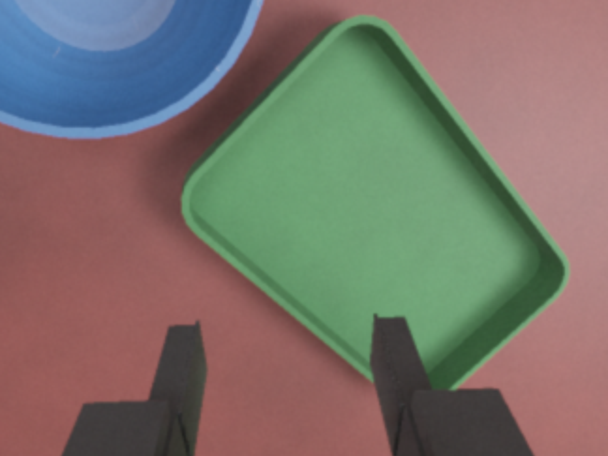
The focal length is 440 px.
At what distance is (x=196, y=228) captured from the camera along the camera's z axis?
17.0 centimetres

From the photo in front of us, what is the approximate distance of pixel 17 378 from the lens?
7.60 inches

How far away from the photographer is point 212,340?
0.211 metres

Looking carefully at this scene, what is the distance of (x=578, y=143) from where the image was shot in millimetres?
224

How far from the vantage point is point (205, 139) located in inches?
7.02

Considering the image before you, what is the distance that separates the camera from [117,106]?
14.3cm

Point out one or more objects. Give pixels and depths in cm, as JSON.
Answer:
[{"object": "tray", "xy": [374, 207], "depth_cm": 20.5}]

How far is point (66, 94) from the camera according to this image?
14.2 centimetres
